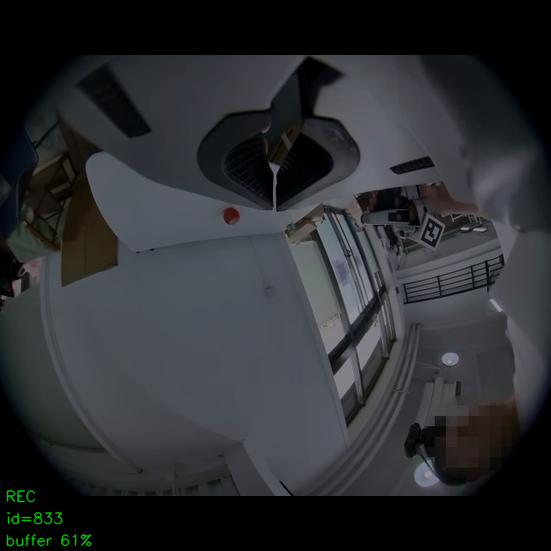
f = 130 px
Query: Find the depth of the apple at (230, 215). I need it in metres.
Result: About 0.56 metres.
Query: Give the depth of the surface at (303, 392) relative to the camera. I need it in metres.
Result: About 0.97 metres.
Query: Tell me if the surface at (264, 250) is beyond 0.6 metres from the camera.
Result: Yes.
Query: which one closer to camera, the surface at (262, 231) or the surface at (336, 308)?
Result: The surface at (262, 231).
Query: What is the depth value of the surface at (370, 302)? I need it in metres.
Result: About 2.37 metres.
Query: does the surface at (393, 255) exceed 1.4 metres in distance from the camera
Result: Yes.
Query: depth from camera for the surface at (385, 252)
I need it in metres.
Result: About 2.66 metres.
